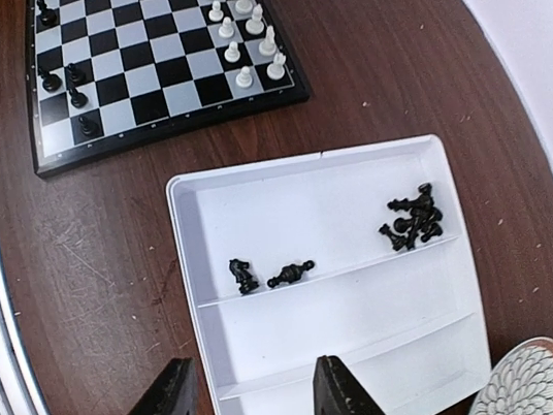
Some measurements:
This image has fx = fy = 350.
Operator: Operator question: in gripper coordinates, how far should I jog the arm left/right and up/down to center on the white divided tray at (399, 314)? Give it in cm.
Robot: Right 14.5 cm and down 15.0 cm.
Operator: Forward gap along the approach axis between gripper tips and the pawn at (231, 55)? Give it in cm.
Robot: 29.7 cm.
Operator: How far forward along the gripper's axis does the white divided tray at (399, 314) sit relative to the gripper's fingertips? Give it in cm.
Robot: 17.0 cm.
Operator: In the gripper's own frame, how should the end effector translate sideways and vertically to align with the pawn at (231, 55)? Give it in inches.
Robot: Left 0.8 in and up 2.9 in.
